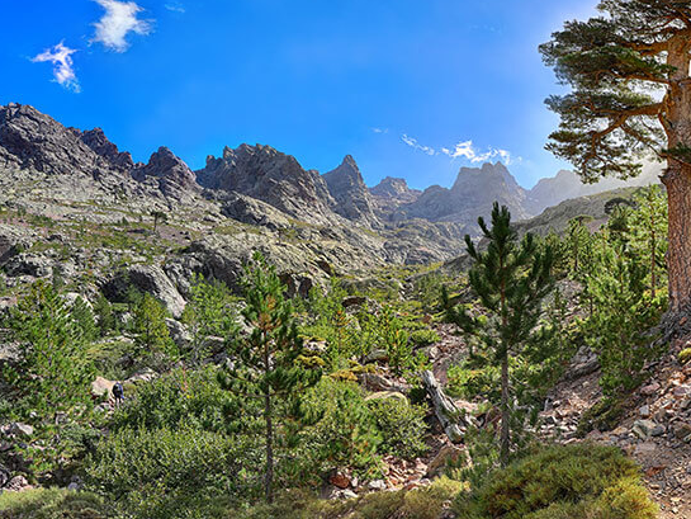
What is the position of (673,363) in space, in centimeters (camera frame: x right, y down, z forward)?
(955, 304, 1057)

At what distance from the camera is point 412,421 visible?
14.9 meters

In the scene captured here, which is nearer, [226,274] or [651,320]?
[651,320]

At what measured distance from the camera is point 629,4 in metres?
11.2

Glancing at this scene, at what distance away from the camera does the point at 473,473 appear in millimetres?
8697

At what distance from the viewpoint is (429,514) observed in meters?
8.85

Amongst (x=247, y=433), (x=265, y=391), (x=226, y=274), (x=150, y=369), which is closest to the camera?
(x=265, y=391)

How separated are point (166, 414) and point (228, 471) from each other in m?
6.47

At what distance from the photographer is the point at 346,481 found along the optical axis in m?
12.6

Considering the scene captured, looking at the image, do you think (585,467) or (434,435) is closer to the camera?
(585,467)

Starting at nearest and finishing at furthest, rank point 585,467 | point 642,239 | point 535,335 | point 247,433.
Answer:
point 585,467 → point 535,335 → point 247,433 → point 642,239

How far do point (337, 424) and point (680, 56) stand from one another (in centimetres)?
1702

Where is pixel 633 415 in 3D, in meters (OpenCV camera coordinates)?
(7.38, 4.01, 9.48)

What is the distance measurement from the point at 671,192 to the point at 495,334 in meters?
9.22

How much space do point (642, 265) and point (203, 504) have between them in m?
14.9

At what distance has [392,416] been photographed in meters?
15.0

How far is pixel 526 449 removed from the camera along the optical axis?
9.09m

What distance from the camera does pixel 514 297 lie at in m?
8.70

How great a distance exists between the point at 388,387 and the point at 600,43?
1711 centimetres

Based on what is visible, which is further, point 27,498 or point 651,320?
point 27,498

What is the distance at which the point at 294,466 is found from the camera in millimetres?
12765

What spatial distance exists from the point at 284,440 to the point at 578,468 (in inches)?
320

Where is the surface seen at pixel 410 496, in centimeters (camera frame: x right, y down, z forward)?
(161, 557, 959)
